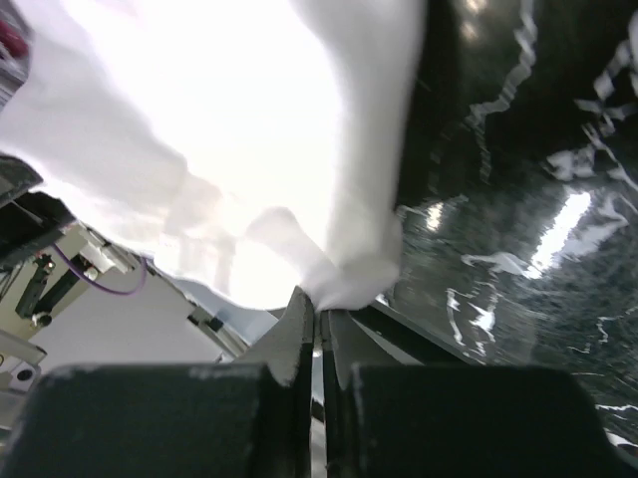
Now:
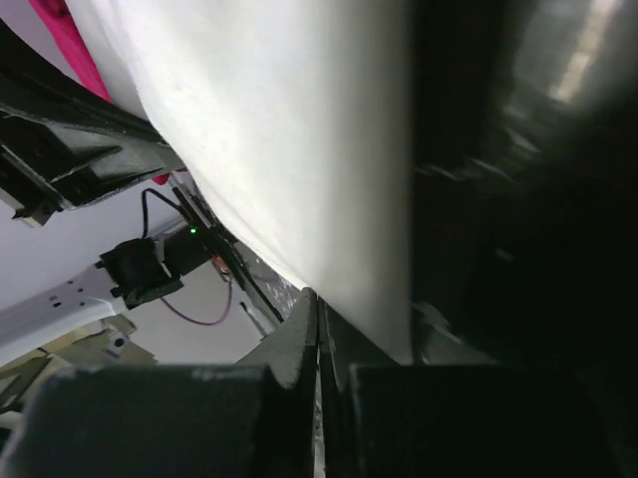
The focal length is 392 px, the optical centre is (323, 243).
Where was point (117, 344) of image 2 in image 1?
[22, 377]
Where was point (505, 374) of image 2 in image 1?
on the gripper
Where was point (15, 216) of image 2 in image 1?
out of view
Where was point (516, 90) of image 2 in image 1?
moved
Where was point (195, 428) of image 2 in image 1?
on the gripper
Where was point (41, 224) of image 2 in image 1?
out of view
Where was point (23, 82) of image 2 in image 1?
out of view
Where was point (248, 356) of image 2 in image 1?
on the gripper
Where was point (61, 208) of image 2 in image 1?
out of view
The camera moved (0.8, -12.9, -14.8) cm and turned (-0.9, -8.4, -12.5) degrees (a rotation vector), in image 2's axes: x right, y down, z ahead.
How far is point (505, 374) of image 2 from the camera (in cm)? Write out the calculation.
Match in image 1: it moves with the camera, so can't triangulate
Estimated depth ≈ 3.4 cm
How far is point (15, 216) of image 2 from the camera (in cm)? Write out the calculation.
Match in image 1: out of view, so can't triangulate
Estimated depth ≈ 22.6 cm
